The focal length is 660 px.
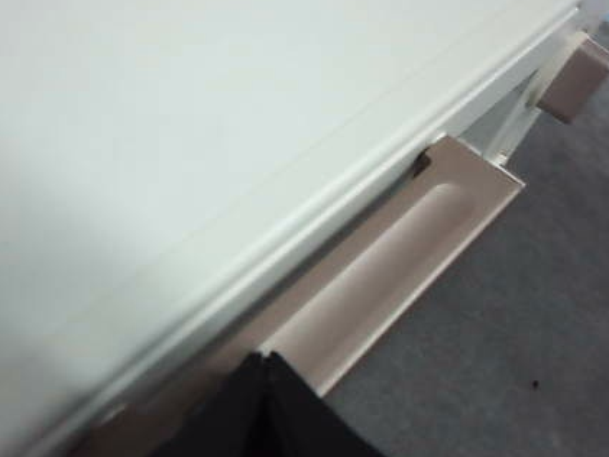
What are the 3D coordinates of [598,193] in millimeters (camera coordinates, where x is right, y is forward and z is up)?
(200, 465, 24)

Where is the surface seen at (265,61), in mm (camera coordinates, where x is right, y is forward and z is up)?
(-10, 173, 44)

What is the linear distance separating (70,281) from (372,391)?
0.800ft

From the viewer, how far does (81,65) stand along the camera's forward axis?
0.528ft

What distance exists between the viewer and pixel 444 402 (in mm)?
349

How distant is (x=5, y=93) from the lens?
0.152m

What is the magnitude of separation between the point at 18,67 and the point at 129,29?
30mm

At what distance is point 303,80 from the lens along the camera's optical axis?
17.2 cm

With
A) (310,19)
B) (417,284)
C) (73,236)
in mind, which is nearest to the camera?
(73,236)

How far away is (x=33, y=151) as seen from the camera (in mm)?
144

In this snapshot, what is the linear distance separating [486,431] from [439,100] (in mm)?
224

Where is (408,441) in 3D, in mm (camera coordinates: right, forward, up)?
(52, 332, -107)

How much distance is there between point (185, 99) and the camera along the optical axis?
0.161m

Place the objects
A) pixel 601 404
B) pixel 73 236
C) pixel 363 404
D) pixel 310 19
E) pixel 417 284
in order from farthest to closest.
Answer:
1. pixel 601 404
2. pixel 363 404
3. pixel 310 19
4. pixel 417 284
5. pixel 73 236

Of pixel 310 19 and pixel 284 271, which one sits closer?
pixel 284 271

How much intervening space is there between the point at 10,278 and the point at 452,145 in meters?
0.119

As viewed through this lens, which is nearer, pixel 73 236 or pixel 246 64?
pixel 73 236

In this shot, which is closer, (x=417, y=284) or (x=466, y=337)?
(x=417, y=284)

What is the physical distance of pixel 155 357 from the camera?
0.410 feet

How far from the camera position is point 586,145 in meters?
0.492

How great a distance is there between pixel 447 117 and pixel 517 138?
0.544ft

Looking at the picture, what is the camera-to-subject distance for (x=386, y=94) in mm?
175
